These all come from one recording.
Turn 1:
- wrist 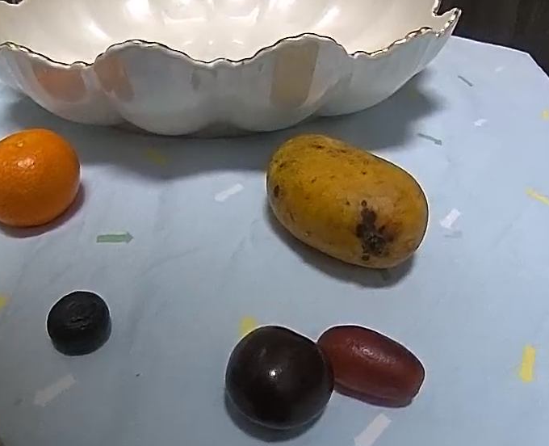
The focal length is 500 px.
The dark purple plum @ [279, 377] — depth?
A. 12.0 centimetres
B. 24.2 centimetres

A

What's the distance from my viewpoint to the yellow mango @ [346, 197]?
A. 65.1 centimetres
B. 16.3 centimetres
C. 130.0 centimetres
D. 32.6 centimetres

B

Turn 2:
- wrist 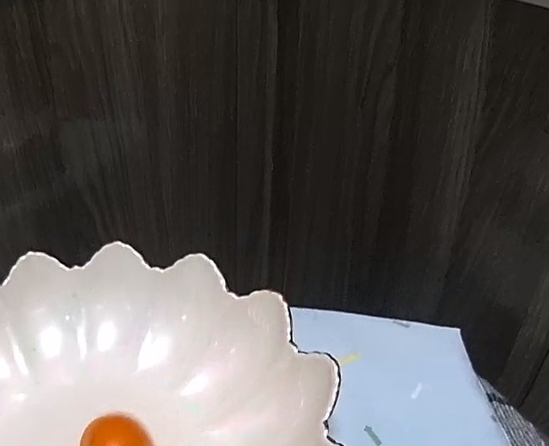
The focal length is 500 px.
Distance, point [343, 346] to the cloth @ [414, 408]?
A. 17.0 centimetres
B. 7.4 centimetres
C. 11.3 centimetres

B

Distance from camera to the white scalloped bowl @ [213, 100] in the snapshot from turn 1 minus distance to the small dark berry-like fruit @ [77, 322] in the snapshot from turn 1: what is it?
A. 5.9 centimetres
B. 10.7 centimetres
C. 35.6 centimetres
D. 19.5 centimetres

A

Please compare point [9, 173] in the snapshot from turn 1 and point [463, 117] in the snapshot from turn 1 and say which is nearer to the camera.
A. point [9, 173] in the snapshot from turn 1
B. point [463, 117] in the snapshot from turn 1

A

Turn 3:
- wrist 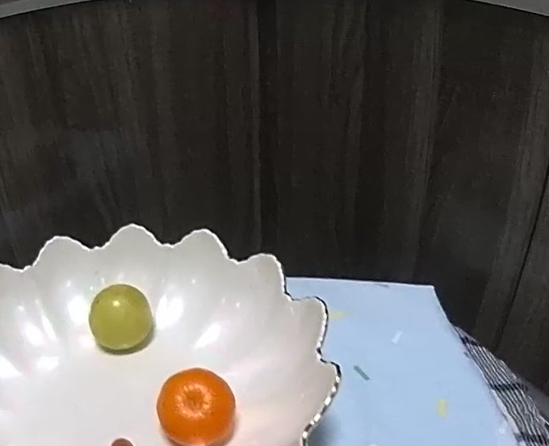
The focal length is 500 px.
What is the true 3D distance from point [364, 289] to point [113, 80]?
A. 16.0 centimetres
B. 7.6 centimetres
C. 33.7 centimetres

C

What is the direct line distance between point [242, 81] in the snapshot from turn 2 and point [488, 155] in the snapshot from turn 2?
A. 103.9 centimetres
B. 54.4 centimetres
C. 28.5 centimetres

C

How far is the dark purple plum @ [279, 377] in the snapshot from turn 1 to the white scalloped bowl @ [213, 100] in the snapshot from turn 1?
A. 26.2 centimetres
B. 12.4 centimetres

B

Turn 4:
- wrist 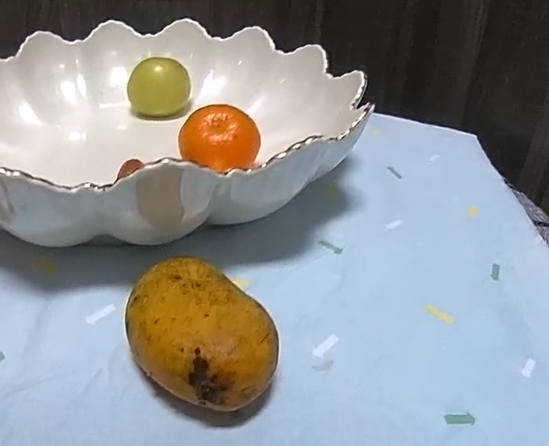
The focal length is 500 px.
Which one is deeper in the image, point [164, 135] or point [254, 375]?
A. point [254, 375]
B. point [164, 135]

B

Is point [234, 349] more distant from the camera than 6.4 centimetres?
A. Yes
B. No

A

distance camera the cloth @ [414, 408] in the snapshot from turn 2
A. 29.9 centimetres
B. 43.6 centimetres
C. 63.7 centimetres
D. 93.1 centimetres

A

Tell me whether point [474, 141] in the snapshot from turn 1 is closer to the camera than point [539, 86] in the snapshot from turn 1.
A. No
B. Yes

B

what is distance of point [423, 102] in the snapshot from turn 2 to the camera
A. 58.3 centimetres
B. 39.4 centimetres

B

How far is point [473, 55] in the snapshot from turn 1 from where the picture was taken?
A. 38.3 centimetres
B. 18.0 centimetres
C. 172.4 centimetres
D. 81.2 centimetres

A

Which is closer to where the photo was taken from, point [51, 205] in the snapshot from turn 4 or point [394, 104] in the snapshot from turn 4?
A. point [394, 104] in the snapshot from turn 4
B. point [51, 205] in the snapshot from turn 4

B

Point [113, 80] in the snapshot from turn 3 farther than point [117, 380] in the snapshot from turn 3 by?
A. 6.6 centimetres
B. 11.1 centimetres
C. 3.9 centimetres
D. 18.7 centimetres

D

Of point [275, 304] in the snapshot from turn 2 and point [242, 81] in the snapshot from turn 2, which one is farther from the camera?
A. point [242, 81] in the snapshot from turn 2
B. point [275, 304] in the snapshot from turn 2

A

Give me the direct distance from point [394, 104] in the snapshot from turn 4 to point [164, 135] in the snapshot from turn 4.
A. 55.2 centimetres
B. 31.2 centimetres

B

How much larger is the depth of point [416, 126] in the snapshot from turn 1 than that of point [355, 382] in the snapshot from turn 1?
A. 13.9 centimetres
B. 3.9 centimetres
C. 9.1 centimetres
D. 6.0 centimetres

A

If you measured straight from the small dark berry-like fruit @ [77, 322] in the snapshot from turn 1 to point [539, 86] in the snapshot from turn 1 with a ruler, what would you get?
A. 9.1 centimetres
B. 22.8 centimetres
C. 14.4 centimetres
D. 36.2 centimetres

D

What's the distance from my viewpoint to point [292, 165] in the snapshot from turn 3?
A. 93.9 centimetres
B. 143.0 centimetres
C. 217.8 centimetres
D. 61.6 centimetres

D

